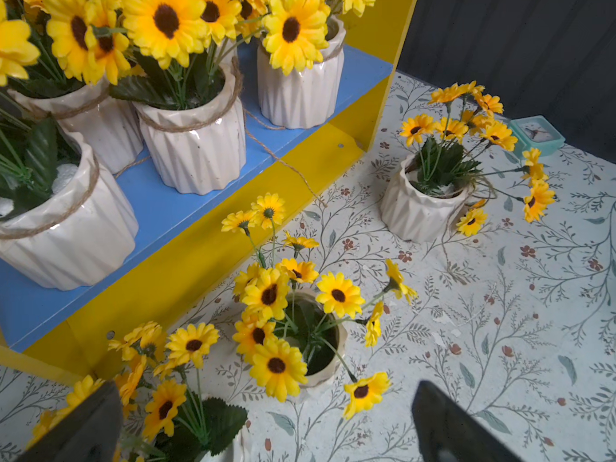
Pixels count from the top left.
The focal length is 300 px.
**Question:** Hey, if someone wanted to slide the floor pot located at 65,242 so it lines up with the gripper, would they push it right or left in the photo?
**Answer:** right

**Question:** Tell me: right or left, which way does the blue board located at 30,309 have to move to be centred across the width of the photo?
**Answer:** right

